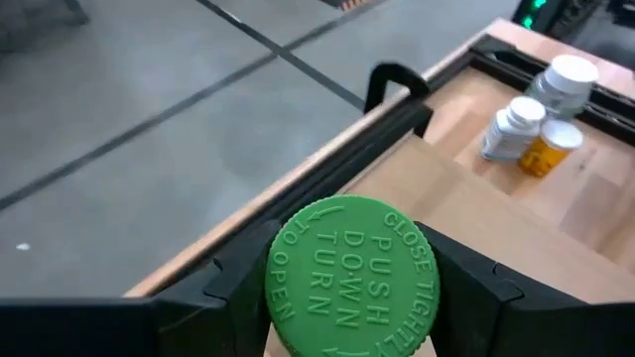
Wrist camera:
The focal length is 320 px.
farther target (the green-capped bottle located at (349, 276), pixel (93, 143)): pixel (93, 143)
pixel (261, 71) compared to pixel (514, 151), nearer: pixel (514, 151)
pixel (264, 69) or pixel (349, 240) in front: pixel (349, 240)
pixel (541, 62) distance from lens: 516 mm
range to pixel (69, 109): 1627 mm
